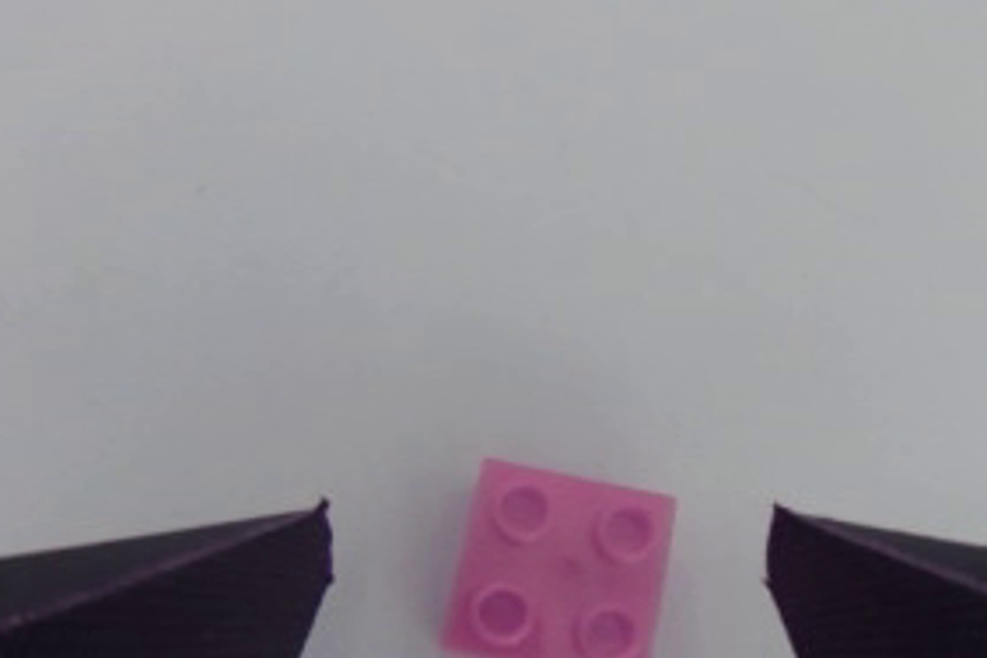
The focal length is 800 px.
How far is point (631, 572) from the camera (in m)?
0.120
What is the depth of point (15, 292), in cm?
14.2
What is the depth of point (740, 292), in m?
0.159
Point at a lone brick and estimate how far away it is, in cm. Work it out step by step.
Position in the image: (561, 568)
Edges: (461, 554), (660, 595)
Apparent size = sqrt((660 - 461)**2 + (595 - 554)**2) = 203 px
True size ~ 3.2 cm
Distance = focal length * true size / apparent size = 800 * 3.2 / 203 = 12.6 cm
